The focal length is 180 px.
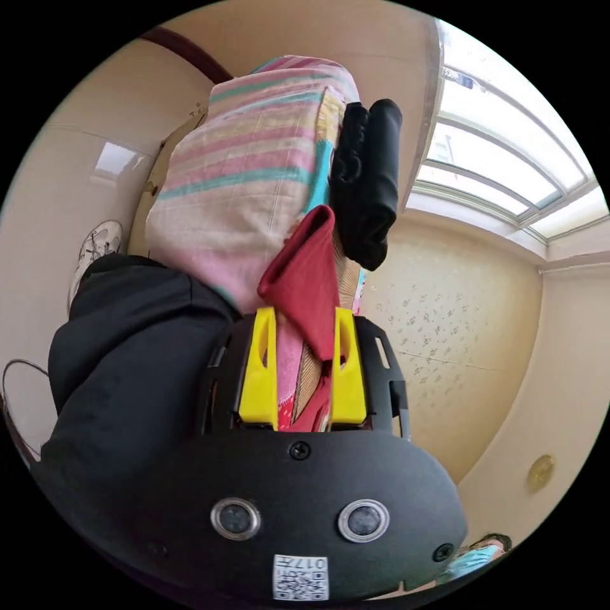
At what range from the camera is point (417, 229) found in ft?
5.140

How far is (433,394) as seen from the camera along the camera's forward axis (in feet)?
5.270

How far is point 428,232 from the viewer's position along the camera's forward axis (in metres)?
1.528

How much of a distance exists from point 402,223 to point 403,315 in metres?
0.983

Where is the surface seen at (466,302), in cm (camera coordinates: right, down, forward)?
(166.4, -9.1, 144.2)

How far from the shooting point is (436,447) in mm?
1544

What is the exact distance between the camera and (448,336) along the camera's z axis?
1.551m

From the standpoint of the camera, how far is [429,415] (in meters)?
1.613

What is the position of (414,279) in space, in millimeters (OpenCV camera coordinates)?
(1107, -325, 1647)

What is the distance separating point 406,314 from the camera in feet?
5.613

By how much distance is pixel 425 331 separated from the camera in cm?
164.7

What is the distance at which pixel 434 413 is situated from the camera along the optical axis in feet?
5.213

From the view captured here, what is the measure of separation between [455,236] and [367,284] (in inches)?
44.98

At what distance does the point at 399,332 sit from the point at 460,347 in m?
0.748

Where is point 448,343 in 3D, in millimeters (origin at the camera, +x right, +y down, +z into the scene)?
(1512, 350, 1558)
